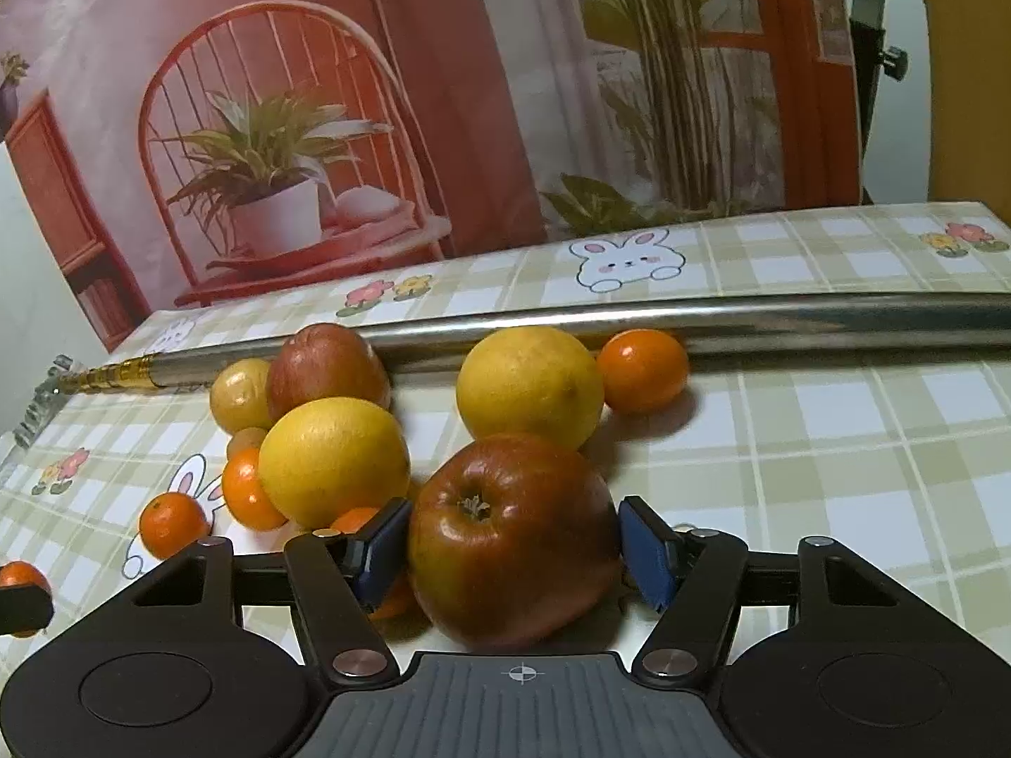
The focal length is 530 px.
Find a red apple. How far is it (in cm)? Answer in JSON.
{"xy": [513, 537], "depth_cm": 11.3}
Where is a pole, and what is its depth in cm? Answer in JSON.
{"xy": [822, 315], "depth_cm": 20.6}
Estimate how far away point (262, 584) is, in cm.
8.3
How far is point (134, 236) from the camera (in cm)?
63.7
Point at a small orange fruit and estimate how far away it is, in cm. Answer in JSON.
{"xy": [643, 370], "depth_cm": 20.6}
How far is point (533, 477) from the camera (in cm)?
12.0
